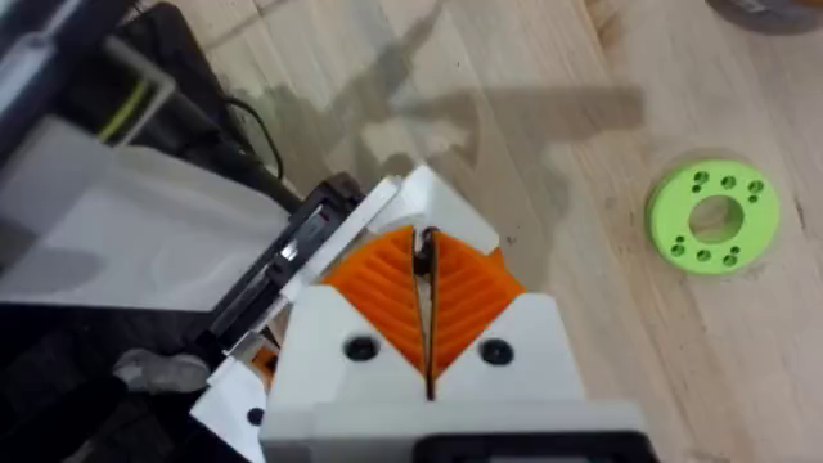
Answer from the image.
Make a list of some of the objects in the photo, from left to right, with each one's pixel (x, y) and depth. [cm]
1. gray shoe: [142, 369]; 145.8 cm
2. green plastic ring: [747, 233]; 34.8 cm

